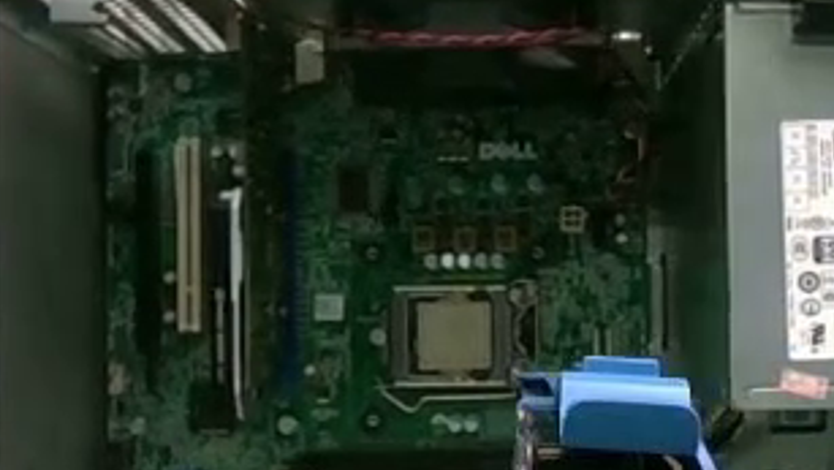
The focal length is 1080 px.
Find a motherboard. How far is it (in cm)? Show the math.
Pixel: (441, 289)
Endpoints: (110, 327), (647, 327)
Apparent span = 647 - 110 = 537 px
True span ≈ 24.1 cm
Depth = focal length · true span / apparent span = 1080 · 24.1 / 537 = 48.5 cm
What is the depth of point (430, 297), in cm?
48.0
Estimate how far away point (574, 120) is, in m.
0.486
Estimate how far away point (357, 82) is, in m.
0.416
